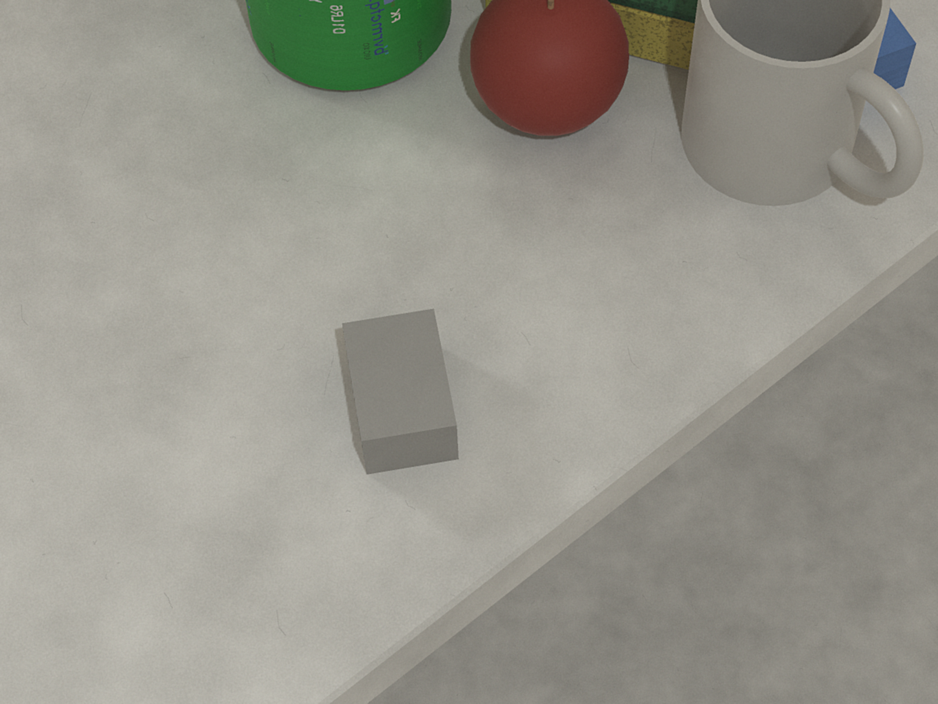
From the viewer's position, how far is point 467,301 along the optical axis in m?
0.720

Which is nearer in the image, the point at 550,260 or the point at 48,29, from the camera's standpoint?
the point at 550,260

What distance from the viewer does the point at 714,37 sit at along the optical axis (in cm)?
67.9

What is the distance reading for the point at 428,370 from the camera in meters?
0.674

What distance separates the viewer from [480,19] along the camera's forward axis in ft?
2.418

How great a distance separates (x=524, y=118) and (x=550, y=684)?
836mm

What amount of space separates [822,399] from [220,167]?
0.957 metres

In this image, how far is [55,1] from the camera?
803 millimetres

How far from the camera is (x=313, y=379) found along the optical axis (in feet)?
2.309

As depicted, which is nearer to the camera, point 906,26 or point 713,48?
point 713,48

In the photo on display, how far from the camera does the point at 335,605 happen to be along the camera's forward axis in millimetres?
656

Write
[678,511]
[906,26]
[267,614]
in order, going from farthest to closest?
[678,511], [906,26], [267,614]

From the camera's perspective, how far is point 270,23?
74.8 centimetres

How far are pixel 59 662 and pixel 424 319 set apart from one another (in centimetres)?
18.0

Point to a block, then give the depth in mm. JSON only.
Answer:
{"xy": [401, 391], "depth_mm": 670}

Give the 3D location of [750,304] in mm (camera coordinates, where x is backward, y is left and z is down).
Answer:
(-717, -110, -18)

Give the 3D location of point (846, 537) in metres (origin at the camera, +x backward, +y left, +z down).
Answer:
(-1.543, -0.318, 0.156)

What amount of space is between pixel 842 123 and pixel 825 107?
2.0 centimetres
